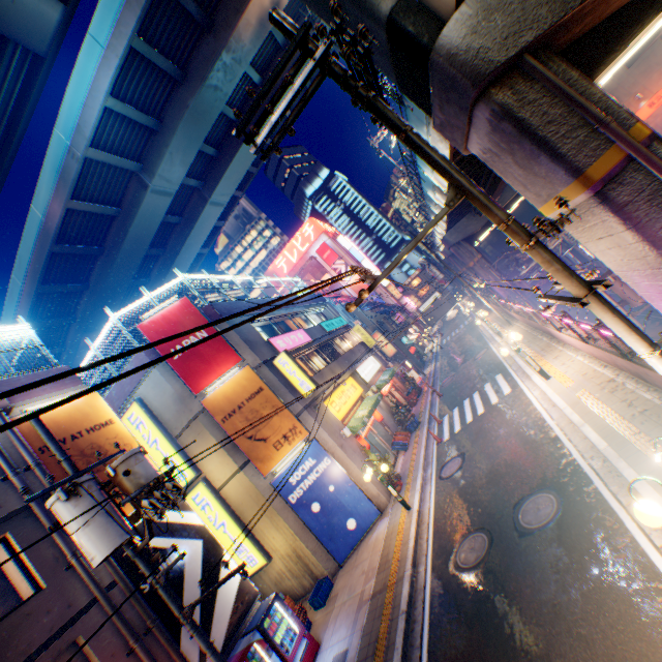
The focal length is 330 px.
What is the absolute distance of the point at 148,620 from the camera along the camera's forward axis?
8414mm

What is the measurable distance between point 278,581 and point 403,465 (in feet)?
25.6

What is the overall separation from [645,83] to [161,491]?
4661 centimetres

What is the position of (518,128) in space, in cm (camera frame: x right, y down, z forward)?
(410, -441, 723)

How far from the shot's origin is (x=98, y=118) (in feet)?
58.5

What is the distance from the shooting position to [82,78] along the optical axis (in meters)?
17.5

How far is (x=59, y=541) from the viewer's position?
8344 mm

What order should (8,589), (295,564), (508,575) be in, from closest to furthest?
1. (508,575)
2. (8,589)
3. (295,564)

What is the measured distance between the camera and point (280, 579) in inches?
560

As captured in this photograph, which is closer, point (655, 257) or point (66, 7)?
point (655, 257)

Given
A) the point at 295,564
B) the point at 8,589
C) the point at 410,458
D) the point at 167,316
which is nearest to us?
the point at 8,589

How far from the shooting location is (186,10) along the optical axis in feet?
56.2

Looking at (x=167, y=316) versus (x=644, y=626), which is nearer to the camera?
(x=644, y=626)

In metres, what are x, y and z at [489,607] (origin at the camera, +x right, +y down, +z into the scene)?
(3.40, 5.93, 7.09)

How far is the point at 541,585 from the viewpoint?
659 cm

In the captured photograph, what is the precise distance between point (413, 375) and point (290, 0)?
2794cm

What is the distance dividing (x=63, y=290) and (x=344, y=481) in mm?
24719

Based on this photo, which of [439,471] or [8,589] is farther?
[439,471]

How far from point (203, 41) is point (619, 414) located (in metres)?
25.6

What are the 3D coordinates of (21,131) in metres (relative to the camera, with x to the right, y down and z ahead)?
(-15.79, -10.15, 16.88)

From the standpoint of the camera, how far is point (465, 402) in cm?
1856

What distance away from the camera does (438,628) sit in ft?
25.2

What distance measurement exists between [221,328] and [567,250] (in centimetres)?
3730
